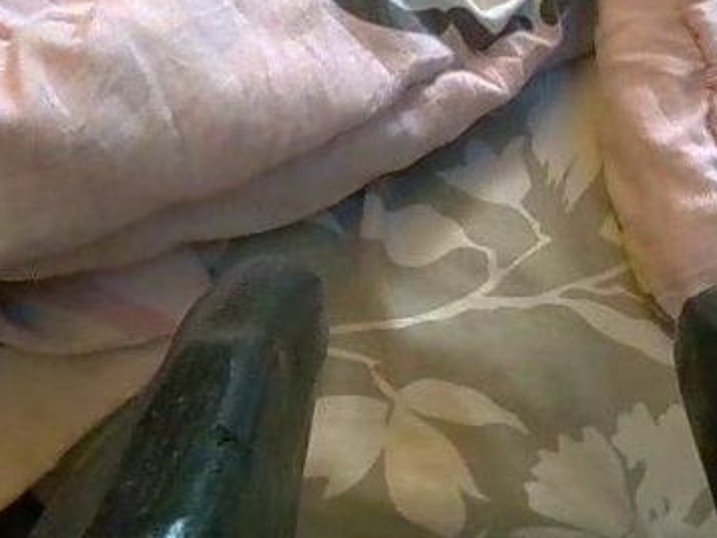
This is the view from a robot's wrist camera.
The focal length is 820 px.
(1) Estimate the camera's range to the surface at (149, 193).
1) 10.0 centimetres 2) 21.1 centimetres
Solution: 2
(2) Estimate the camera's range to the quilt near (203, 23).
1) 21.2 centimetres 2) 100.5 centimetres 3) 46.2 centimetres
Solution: 1
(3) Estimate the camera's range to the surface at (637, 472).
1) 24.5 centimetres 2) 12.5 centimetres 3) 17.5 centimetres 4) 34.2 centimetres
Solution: 1
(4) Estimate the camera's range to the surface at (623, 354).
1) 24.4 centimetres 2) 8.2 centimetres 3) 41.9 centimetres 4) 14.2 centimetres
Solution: 1
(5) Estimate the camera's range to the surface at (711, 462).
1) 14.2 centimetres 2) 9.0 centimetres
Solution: 2
